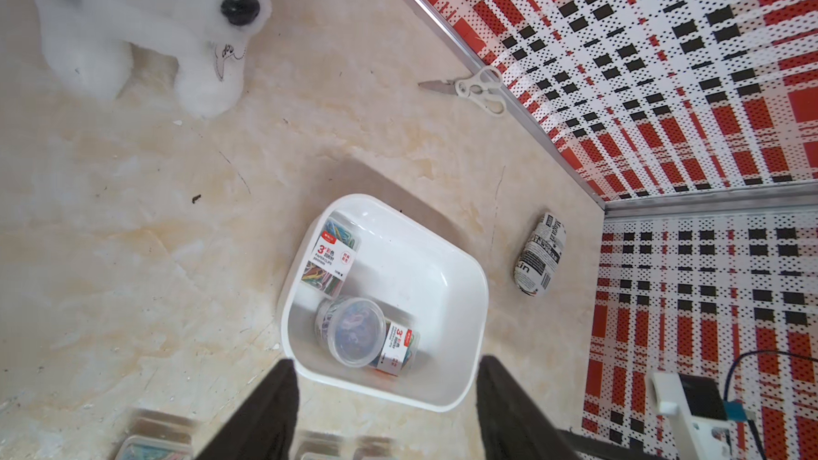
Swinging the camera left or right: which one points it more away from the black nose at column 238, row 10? right
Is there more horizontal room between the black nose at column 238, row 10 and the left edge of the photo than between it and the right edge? no
